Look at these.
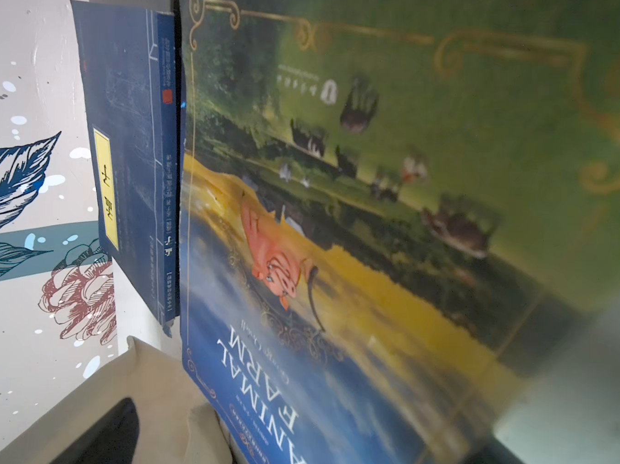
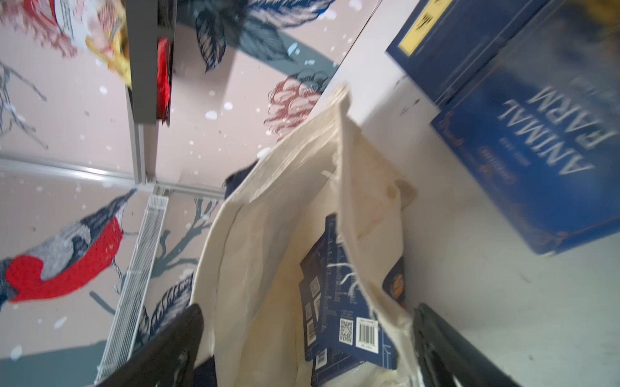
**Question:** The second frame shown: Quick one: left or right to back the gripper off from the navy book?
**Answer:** left

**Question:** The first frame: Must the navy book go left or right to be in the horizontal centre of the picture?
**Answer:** right

